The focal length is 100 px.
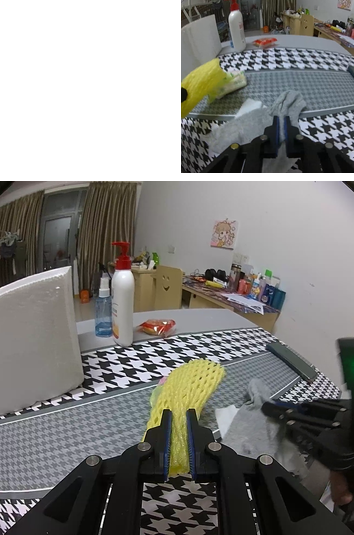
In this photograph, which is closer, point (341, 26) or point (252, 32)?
point (341, 26)

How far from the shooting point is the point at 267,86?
18.4 cm

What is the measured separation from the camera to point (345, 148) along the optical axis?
8.4cm

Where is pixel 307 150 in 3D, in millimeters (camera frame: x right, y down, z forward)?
(28, 47, 54)

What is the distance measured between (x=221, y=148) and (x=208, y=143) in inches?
1.14

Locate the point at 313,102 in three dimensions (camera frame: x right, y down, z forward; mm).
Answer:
(78, 28, 149)

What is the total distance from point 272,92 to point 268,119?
0.055 m

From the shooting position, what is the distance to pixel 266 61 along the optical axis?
245mm

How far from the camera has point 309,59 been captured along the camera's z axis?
0.243 meters

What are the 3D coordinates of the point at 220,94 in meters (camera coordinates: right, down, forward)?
(-0.086, 0.012, 0.157)

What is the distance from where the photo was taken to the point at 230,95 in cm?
17.5

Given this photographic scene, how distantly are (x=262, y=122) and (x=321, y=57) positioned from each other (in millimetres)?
257

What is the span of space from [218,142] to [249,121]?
0.196 feet

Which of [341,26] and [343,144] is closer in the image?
[343,144]

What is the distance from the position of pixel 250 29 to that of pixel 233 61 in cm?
384.8

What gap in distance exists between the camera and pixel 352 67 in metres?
0.197

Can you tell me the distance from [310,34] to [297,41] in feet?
2.190

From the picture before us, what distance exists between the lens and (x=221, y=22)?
2.654m

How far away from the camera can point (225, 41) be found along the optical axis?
106.13 inches

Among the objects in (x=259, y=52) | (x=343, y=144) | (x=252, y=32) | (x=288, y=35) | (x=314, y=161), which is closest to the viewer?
(x=314, y=161)

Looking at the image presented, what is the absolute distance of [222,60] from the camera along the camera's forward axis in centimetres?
28.3

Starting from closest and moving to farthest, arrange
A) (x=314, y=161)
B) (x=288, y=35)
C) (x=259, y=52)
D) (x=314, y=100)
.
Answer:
(x=314, y=161) → (x=314, y=100) → (x=259, y=52) → (x=288, y=35)

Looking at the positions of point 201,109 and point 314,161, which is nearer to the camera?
point 314,161
